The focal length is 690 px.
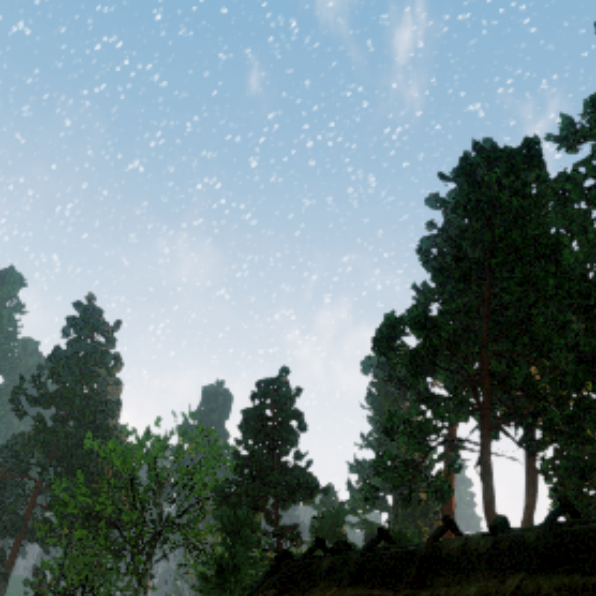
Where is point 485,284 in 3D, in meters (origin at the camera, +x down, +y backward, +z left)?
(-0.52, -43.47, -11.54)

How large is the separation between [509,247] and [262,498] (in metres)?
24.6

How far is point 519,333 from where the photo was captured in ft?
138

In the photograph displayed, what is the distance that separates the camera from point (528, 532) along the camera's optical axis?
9750 mm

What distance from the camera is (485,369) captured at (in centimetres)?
4015

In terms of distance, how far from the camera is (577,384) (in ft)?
117

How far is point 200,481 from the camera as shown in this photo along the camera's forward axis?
5867 cm

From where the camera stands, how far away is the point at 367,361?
72.7 meters

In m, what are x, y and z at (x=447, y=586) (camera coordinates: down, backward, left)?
(4.38, -9.92, -2.23)

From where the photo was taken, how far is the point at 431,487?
38.2m

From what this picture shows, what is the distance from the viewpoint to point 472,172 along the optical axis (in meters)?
47.4

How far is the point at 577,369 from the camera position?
3549 cm

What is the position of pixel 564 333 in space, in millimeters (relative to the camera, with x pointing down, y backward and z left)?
(2406, -41269, -15719)
